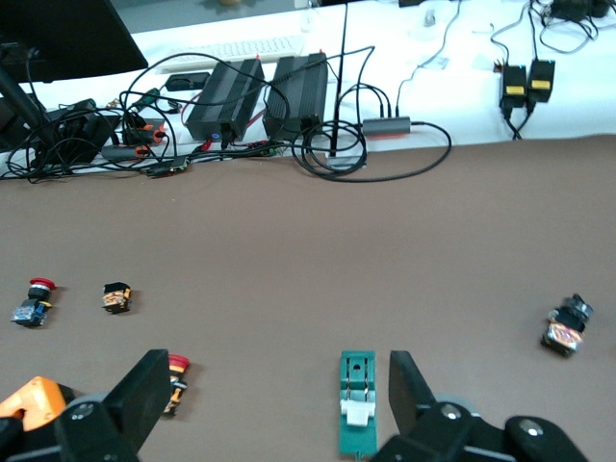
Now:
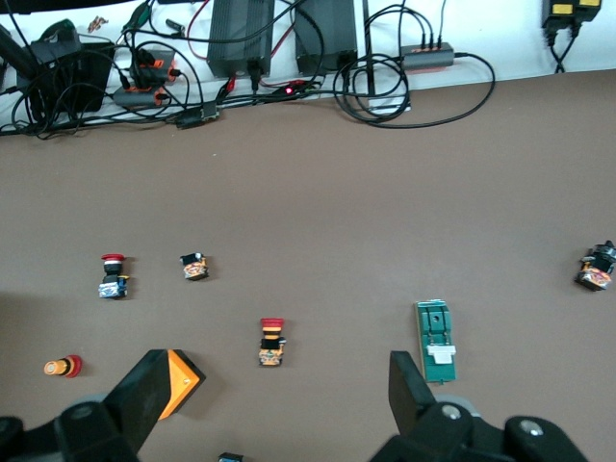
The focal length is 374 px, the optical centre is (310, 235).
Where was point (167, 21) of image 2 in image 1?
[169, 101]
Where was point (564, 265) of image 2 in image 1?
[526, 324]
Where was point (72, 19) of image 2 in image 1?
[95, 99]
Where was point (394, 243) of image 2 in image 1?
[329, 289]
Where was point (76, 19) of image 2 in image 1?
[100, 100]
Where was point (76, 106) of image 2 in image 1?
[70, 158]
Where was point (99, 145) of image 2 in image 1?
[76, 189]
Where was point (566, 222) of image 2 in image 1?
[528, 276]
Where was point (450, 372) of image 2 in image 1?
[371, 441]
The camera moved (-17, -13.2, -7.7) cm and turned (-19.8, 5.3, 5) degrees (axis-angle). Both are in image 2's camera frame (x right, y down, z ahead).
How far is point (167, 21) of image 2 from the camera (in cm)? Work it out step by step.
Same point in image 1: (169, 101)
Lens distortion: small
With the camera's turn undone = (169, 101) rotated by (19.8, -5.3, -5) degrees = (70, -66)
Shift in x = 70 − 167 = -97 px
Pixels from centre = 70 − 310 = -240 px
Depth = (focal length × move right − pixels from centre × move ahead) ÷ shift = (374 × (-17) − (-240) × (-7.7)) ÷ (-97) = (-6358 − 1848) ÷ (-97) = -8206 ÷ (-97) = 84.6 cm
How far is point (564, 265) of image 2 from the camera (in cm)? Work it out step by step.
Same point in image 1: (526, 324)
Lens distortion: small
With the camera's turn undone = (526, 324) rotated by (19.8, -5.3, -5) degrees = (481, 175)
Shift in y = 175 − 265 = -90 px
Pixels from centre = 175 − 235 = -60 px
Depth = (focal length × move down − pixels from centre × move ahead) ÷ shift = (374 × (-13.2) − (-60) × (-7.7)) ÷ (-90) = (-4936.8 − 462) ÷ (-90) = -5398.8 ÷ (-90) = 60.0 cm
